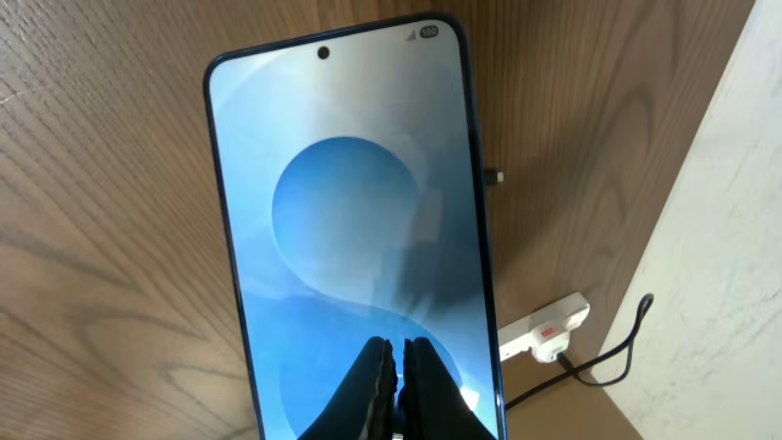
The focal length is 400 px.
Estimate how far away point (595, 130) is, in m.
0.353
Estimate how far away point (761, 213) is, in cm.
39.1
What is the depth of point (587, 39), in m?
0.283
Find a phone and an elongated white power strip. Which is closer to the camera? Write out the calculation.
Phone: pixel (340, 105), depth: about 10.3 cm
Elongated white power strip: pixel (539, 334), depth: about 53.3 cm
Compare the depths: 10.3 < 53.3
Closer to the camera: phone
